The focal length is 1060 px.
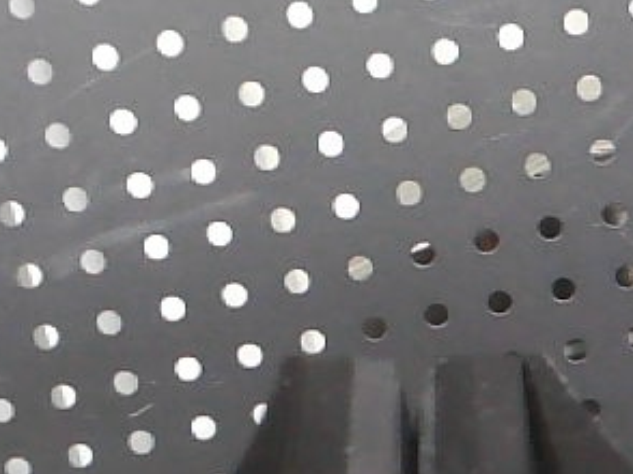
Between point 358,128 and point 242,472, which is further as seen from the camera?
point 358,128

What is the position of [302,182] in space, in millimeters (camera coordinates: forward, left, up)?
(262, 3, 14)

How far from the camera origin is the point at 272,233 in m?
0.266

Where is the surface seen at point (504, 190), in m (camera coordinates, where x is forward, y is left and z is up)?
(0.258, -0.046, 0.011)

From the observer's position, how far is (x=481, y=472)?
0.094m

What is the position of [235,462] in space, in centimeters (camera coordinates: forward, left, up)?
(27.8, 2.0, -5.7)

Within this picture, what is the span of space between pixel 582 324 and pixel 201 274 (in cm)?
9.6

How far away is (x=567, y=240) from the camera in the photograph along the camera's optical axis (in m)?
0.259

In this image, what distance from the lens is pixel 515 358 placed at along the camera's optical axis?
109mm

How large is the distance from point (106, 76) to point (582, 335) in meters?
0.133

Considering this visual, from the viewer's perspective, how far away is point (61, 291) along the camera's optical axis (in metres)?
0.274

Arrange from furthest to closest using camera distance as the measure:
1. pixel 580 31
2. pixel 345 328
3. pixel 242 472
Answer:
pixel 345 328 > pixel 580 31 > pixel 242 472

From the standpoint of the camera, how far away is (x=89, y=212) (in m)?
0.269

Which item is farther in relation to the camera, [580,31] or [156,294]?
[156,294]

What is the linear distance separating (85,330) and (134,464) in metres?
0.037

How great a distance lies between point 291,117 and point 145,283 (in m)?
0.056

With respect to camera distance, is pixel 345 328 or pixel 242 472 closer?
pixel 242 472

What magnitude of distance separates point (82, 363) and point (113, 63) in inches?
2.98

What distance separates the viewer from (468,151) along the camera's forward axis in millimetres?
257

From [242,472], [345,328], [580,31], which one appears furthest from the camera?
[345,328]

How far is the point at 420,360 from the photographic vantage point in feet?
0.883

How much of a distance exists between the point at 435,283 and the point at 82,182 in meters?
0.090

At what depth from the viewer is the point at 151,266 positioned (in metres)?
0.271
